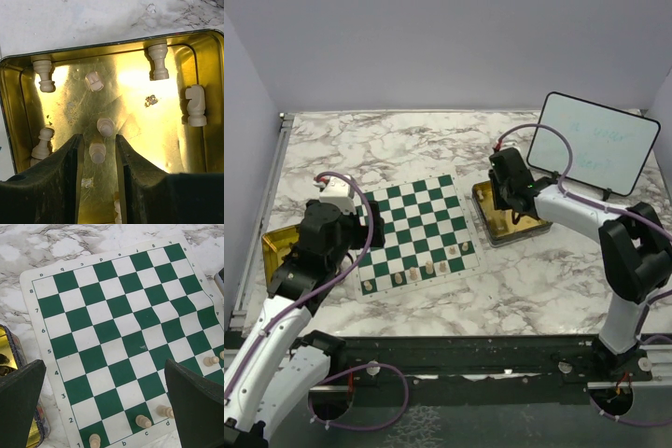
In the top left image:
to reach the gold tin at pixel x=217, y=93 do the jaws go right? yes
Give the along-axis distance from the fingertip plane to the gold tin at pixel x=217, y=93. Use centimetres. Approximately 3.8 cm.
